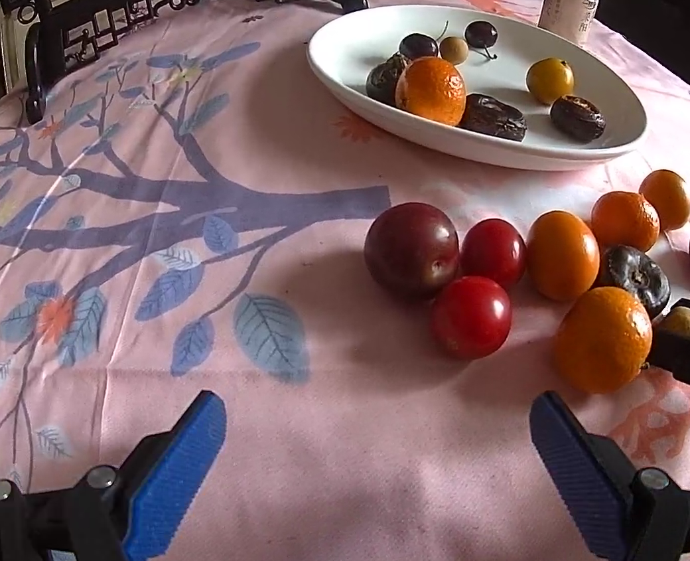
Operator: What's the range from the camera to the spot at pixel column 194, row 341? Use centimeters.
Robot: Roughly 15.6 centimeters.
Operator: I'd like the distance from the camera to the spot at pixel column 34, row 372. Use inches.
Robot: Somewhere near 5.7 inches.
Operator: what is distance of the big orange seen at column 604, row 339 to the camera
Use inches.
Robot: I'd say 4.8 inches.
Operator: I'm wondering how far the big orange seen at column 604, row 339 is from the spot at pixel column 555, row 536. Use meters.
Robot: Roughly 0.072 meters.
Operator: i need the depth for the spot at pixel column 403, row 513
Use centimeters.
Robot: Estimated at 11.7 centimeters.
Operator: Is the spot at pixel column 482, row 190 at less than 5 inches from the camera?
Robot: No.
